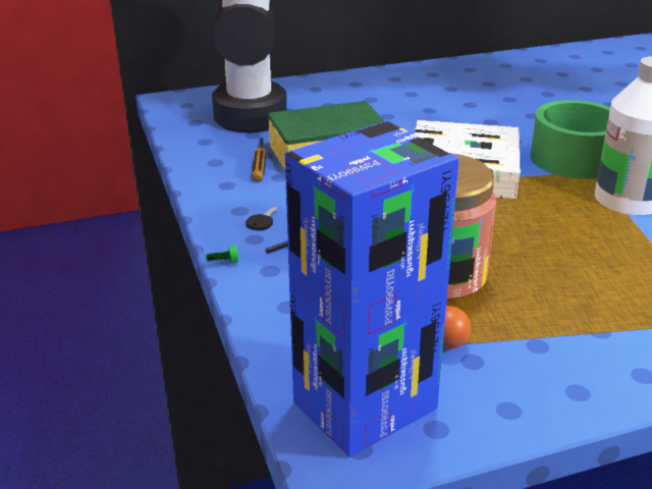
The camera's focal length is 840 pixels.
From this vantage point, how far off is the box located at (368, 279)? 46.8 cm
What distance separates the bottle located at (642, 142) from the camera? 75.2 cm
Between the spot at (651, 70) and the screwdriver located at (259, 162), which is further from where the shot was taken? the screwdriver located at (259, 162)
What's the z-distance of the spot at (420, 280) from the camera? 49.7 cm
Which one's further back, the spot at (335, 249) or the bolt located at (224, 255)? the bolt located at (224, 255)
